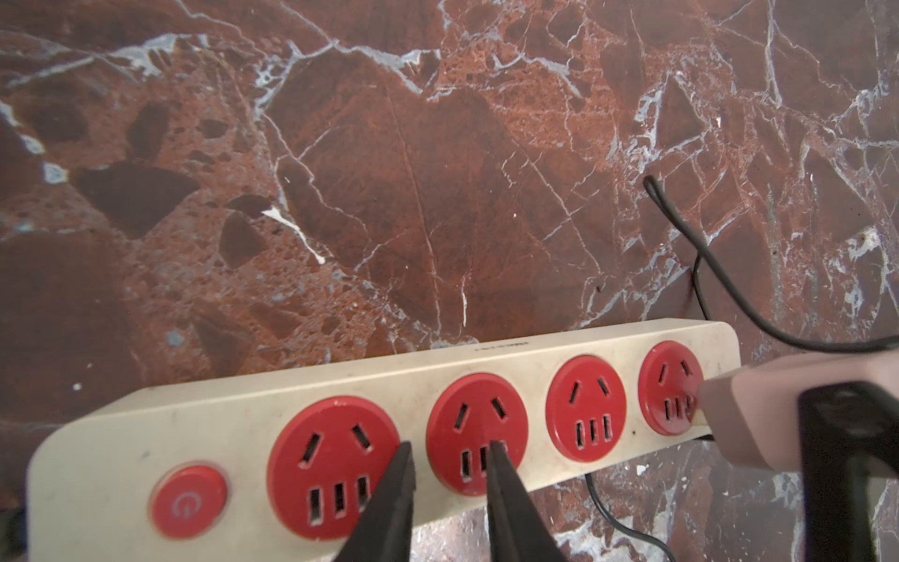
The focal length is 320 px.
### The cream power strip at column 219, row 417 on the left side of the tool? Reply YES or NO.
YES

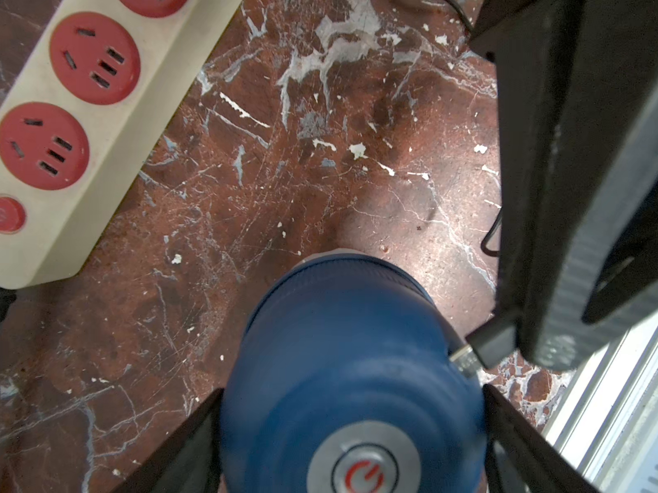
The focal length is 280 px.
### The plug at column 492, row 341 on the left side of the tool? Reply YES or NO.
NO

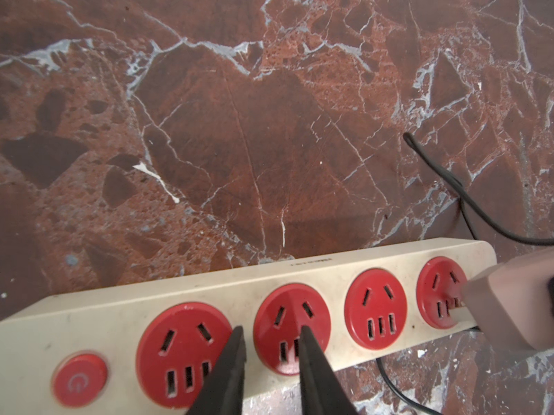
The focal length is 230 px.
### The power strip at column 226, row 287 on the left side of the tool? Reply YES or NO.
YES

